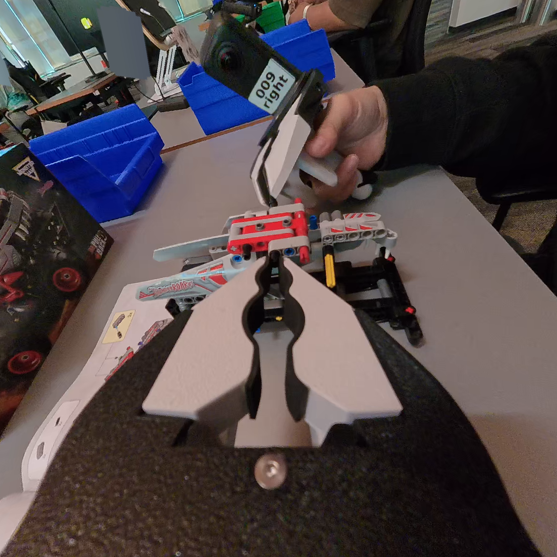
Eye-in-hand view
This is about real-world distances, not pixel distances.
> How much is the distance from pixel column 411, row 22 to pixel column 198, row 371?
122.7 centimeters
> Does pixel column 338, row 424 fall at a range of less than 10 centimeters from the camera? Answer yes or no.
yes
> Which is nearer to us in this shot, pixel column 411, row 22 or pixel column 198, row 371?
pixel column 198, row 371
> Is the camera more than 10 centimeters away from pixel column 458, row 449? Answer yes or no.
no
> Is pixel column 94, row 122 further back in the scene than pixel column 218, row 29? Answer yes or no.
yes
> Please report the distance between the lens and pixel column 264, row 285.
12.1 centimeters
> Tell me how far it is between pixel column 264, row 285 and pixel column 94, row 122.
59.2 centimeters
